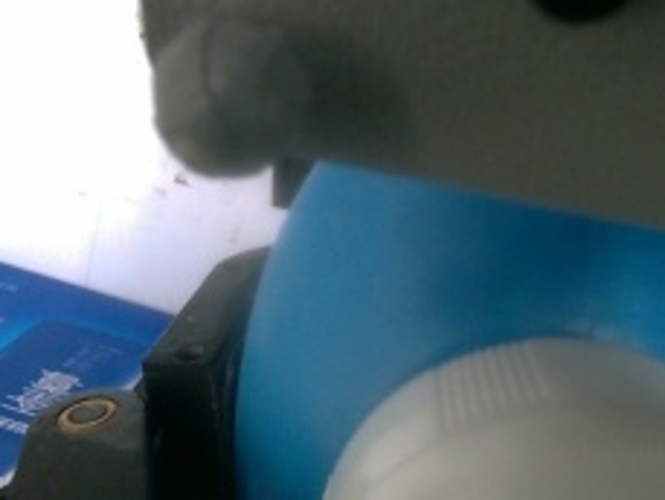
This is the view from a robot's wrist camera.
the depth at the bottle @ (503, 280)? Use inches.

That's 2.9in.

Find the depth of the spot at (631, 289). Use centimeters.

7.3cm or so.

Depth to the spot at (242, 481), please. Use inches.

Looks like 3.6in.

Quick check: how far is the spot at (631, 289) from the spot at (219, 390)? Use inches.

Close to 2.3in.

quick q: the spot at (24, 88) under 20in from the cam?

Yep

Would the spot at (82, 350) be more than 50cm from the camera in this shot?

Nope

